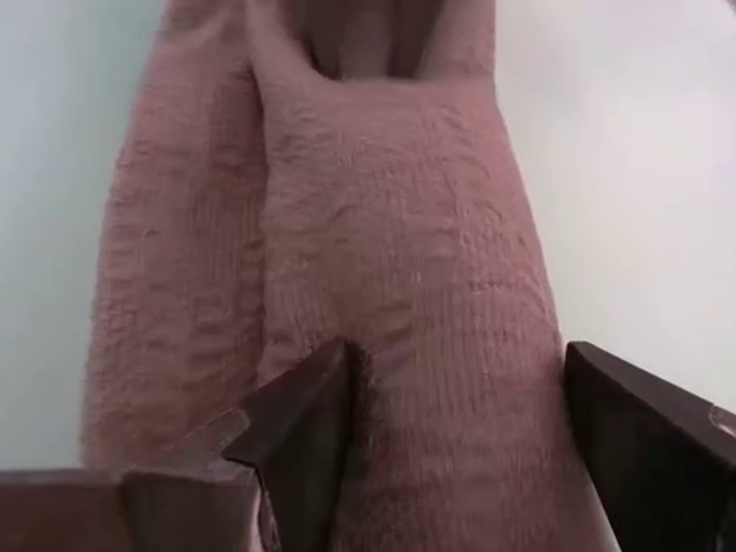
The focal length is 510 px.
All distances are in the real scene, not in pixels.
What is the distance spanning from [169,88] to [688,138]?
215 millimetres

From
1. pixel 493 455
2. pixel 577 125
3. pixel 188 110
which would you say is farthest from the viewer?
pixel 577 125

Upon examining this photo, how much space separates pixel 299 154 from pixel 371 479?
0.077 metres

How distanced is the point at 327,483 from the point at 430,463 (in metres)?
0.018

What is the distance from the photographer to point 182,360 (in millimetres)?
111

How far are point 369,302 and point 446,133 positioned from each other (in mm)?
45

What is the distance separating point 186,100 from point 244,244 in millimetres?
46

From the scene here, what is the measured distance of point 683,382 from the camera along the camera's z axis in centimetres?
15.8

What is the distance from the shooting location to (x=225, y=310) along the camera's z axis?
0.117 metres

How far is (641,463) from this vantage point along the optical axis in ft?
0.238

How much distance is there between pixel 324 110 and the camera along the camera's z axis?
129mm

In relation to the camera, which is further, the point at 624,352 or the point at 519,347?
the point at 624,352

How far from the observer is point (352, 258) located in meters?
0.107

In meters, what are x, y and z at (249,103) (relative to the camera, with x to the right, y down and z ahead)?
(-0.032, -0.047, 0.142)

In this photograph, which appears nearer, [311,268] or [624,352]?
[311,268]

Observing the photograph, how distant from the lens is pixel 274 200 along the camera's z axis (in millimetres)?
124

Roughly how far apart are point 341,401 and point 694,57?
0.279 m

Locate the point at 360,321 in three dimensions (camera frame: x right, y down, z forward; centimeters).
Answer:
(-0.1, 0.9, 10.3)

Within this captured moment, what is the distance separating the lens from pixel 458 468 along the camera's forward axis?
0.285 feet

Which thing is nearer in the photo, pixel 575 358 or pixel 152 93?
pixel 575 358

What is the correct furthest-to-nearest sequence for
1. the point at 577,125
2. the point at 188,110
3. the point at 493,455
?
the point at 577,125, the point at 188,110, the point at 493,455

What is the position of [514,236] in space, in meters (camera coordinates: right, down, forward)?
(0.031, -0.008, 0.106)

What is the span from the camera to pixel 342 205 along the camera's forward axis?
11.3 centimetres
